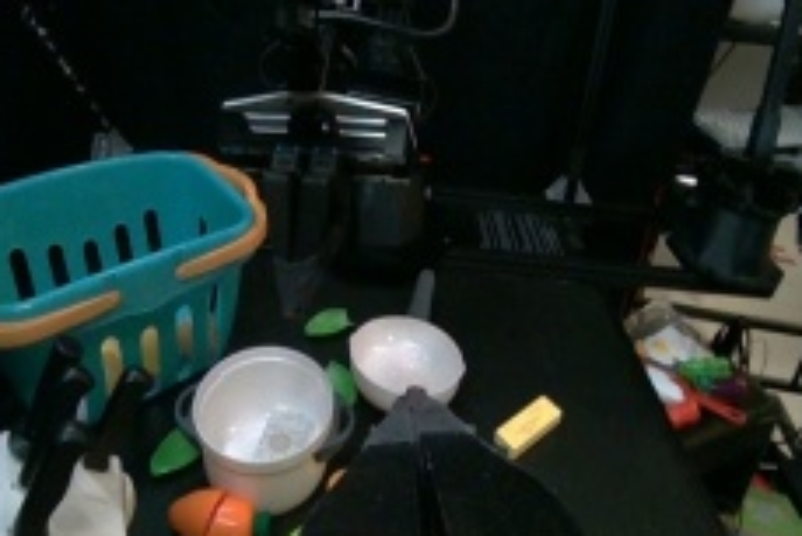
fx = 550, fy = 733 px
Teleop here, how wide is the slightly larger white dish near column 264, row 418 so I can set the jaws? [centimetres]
11.4 cm
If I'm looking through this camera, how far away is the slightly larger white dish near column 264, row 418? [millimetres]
481 mm
